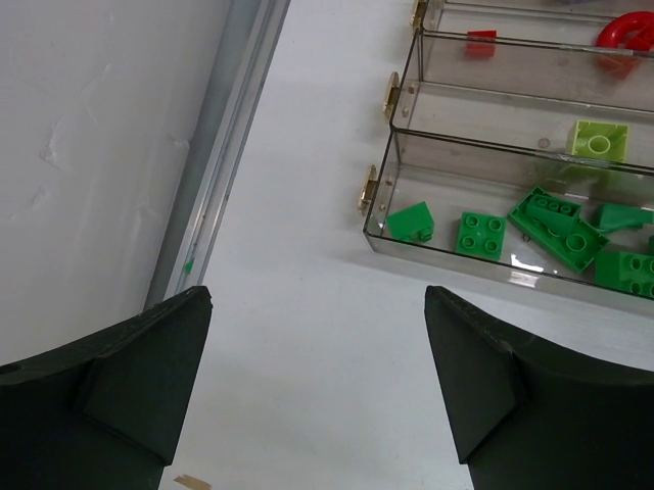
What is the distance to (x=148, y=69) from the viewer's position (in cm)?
36.9

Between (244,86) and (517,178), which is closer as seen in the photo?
(517,178)

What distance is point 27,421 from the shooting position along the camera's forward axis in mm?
62

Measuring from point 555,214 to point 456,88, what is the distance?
0.458 feet

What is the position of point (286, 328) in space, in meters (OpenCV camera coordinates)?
(-0.035, 0.064, 0.328)

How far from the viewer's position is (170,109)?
0.41m

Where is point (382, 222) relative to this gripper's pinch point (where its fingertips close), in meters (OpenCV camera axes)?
(0.046, -0.038, 0.156)

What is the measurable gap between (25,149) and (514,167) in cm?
34.0

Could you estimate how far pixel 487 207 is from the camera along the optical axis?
0.31 meters

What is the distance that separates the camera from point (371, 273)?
32.3 centimetres

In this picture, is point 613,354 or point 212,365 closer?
point 613,354

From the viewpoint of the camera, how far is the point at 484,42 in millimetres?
285

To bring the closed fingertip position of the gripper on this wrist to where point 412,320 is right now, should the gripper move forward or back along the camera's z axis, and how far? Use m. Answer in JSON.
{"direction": "forward", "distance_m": 0.159}

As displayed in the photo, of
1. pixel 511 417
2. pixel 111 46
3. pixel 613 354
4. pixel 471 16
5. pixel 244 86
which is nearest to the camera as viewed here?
pixel 511 417

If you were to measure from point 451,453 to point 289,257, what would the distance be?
193mm

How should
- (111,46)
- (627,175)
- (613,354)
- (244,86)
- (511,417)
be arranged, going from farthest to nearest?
(244,86) → (111,46) → (613,354) → (627,175) → (511,417)

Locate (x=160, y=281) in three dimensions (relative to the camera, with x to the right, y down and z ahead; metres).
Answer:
(-0.179, 0.032, 0.421)

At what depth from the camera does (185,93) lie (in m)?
0.43

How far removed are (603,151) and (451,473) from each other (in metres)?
0.24

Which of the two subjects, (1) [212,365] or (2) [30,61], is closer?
(2) [30,61]

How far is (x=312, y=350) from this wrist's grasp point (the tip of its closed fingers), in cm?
18.2

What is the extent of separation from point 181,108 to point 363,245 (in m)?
0.26

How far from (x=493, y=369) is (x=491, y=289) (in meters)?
0.23

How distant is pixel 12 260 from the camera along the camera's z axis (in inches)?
10.88

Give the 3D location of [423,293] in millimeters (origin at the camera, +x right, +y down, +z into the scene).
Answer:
(73, 33, 311)

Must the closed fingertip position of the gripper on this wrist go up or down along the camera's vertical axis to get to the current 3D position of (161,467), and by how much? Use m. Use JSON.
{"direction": "down", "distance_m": 0.044}

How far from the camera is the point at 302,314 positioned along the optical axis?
32.7cm
